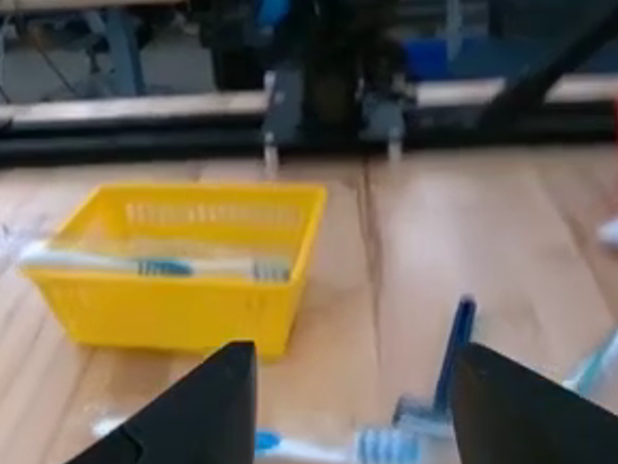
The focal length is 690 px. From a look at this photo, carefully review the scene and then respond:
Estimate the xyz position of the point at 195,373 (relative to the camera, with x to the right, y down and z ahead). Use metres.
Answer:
(-0.015, 0.019, 0.093)

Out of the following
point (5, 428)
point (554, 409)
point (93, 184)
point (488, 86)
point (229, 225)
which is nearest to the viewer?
point (554, 409)

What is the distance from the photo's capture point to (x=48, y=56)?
120.87 inches

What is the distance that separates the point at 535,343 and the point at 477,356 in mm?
297

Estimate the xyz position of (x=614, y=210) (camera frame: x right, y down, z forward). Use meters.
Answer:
(0.220, -0.015, 0.502)

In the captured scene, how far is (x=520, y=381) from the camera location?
88 millimetres

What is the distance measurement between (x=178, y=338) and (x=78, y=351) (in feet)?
0.20

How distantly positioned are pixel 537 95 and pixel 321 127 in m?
0.18

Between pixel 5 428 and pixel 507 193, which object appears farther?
pixel 507 193

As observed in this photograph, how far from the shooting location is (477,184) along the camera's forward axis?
54.8 cm

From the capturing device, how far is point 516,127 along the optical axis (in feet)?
1.98

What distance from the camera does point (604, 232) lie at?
1.502 feet

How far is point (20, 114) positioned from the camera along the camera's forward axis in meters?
0.73

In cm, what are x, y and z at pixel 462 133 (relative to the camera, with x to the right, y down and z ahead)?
(13.3, -8.4, 60.5)

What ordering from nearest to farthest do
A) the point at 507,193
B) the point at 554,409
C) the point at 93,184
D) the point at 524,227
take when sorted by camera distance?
1. the point at 554,409
2. the point at 524,227
3. the point at 507,193
4. the point at 93,184

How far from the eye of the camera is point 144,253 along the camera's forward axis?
1.278 ft

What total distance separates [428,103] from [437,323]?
12.43 inches

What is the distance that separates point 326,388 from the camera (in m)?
0.35

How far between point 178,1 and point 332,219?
148.9 cm

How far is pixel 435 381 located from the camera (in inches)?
13.90

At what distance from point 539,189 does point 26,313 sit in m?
0.38

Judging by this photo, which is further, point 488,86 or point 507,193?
point 488,86

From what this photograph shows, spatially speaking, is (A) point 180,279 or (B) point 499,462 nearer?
(B) point 499,462
